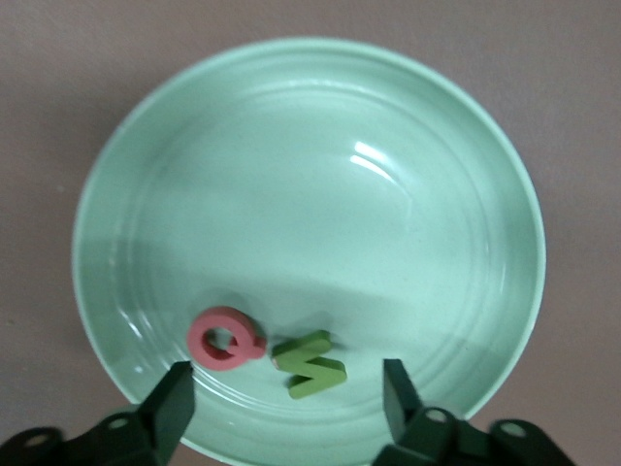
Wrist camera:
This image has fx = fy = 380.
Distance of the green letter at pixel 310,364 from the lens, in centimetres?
~18.7 centimetres
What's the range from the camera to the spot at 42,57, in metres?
~0.157 metres
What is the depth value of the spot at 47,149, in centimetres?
~16.8 centimetres
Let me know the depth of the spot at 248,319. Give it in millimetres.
~186 millimetres
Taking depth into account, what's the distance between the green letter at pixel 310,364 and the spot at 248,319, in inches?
~1.5 inches
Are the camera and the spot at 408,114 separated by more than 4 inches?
Yep
